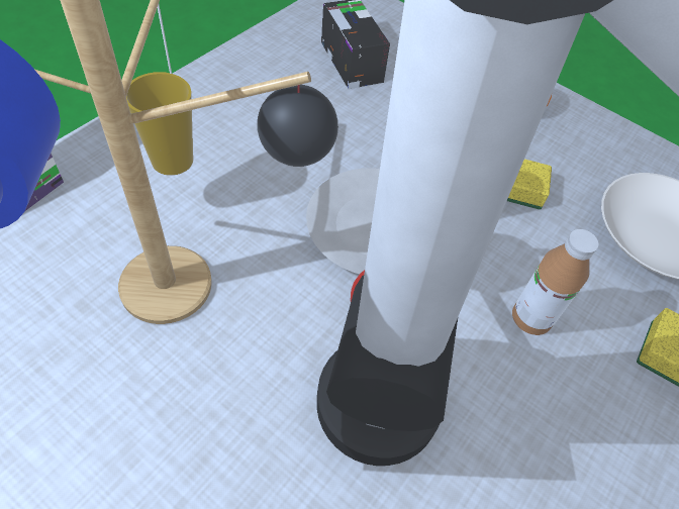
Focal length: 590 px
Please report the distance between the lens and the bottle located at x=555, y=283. around 624 mm
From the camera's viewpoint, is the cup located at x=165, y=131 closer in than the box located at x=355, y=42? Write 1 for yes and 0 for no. 1
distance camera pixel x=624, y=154 around 909 mm
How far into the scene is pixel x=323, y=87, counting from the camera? around 945 mm
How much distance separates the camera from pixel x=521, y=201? around 826 mm
